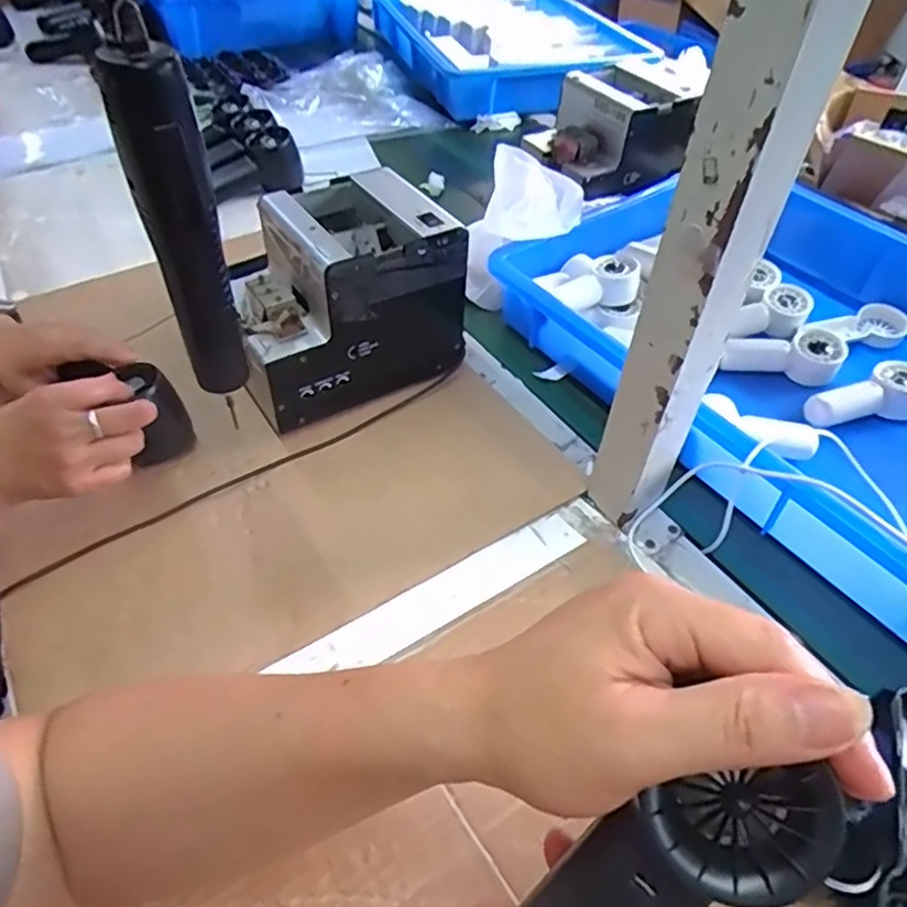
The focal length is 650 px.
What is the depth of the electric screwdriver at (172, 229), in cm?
35.7
